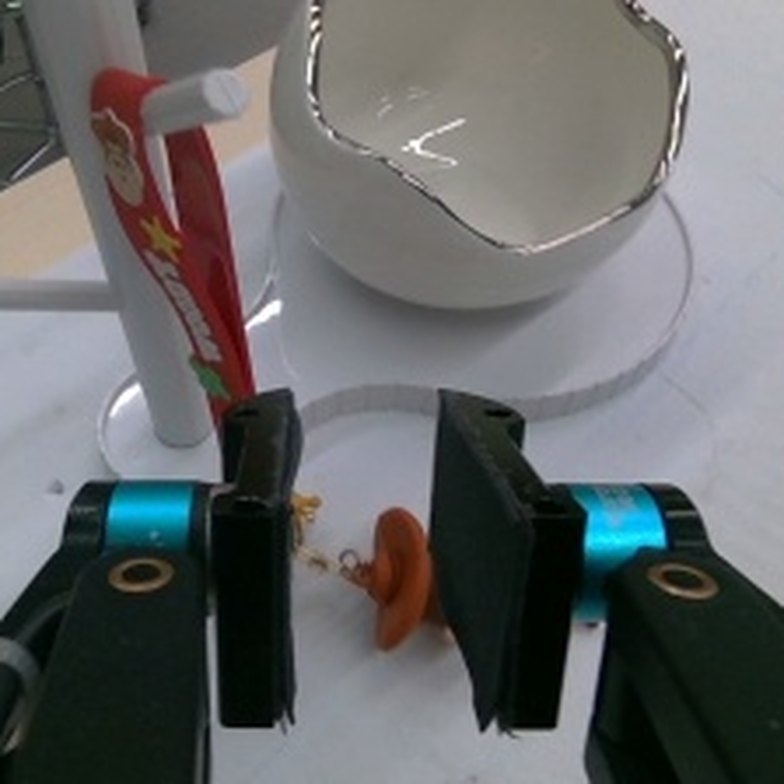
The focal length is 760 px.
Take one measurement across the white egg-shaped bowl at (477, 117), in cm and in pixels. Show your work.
Actual size ≈ 12.6 cm
Edges: (274, 154), (673, 154)
Size in the image = 673 − 274 = 399 px
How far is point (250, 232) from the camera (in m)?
0.31
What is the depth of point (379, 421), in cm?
27.2
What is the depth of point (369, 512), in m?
0.25
